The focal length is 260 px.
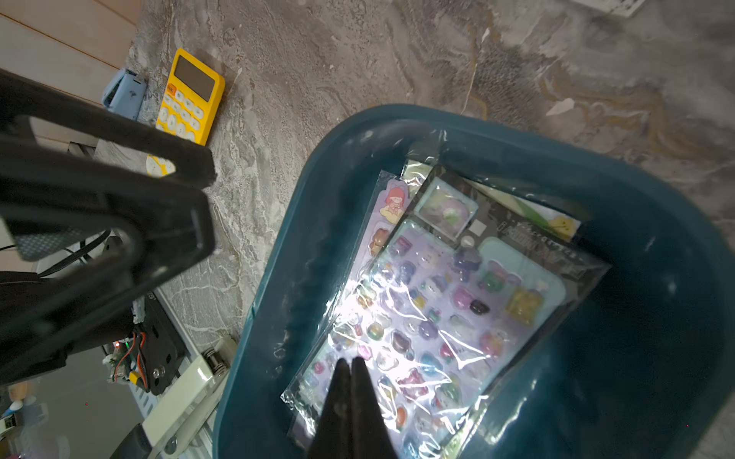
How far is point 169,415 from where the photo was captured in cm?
22.4

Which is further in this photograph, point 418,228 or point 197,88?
point 197,88

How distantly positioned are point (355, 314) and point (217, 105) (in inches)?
9.16

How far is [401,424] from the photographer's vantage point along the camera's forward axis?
158mm

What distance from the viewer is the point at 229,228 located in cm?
25.8

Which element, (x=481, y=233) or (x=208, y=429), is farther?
(x=208, y=429)

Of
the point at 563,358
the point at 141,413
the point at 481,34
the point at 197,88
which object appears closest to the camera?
the point at 563,358

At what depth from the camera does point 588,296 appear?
0.418 feet

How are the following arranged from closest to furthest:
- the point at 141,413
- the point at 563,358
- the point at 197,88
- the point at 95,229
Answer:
the point at 95,229
the point at 563,358
the point at 197,88
the point at 141,413

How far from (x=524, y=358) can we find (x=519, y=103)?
133mm

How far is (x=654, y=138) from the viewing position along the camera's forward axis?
125 mm

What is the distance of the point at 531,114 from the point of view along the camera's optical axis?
0.15 metres

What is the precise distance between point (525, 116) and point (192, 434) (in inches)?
15.32

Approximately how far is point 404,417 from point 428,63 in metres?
0.21

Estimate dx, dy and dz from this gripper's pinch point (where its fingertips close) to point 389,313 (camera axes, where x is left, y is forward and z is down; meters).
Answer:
(-0.022, 0.065, 0.000)

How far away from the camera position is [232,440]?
0.17 metres

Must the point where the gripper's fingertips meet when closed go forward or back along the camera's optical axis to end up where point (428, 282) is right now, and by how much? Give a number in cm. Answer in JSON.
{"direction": "forward", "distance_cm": 5.4}

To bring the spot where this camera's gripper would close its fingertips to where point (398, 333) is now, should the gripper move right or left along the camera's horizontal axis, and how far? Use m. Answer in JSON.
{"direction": "right", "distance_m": 0.027}

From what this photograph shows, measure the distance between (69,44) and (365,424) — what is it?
0.59m

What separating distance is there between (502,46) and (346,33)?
0.373 ft

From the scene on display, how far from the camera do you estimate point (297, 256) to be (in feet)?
0.48

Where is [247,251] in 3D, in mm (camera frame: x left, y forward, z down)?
(101, 246, 23)

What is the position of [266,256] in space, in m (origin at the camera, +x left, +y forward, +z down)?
(0.078, 0.235, 0.026)

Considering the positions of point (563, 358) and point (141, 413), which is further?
point (141, 413)

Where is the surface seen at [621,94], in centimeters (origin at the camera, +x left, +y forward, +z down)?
(-13.7, 13.1, -6.2)

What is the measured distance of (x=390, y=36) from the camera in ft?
0.61

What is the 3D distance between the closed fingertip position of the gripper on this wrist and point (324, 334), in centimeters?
9.1
